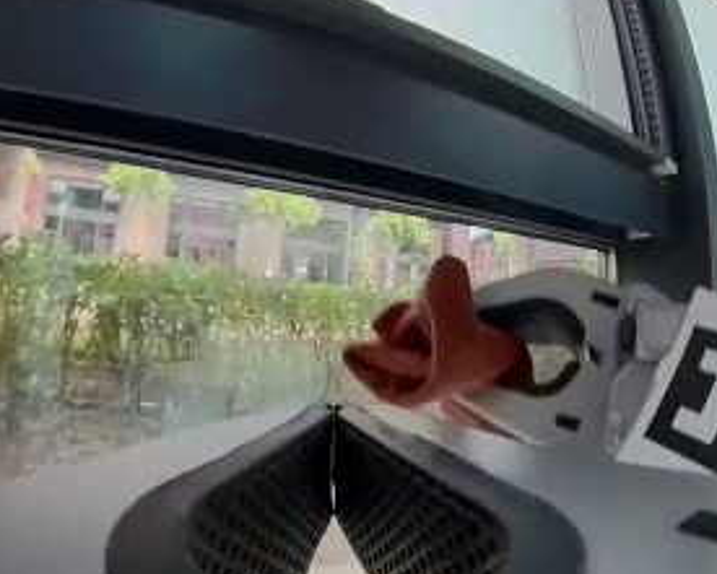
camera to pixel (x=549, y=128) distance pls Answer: I'd estimate 28.7 centimeters.
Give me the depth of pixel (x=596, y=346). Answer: It's 19.2 centimeters away.
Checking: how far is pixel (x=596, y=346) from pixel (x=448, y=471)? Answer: Roughly 15.3 centimeters in a straight line.
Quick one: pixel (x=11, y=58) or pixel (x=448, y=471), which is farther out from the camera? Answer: Pixel (x=11, y=58), by depth.
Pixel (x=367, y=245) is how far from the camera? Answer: Depth: 32.3 centimeters.
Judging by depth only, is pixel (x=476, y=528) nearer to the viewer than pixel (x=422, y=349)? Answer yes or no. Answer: yes
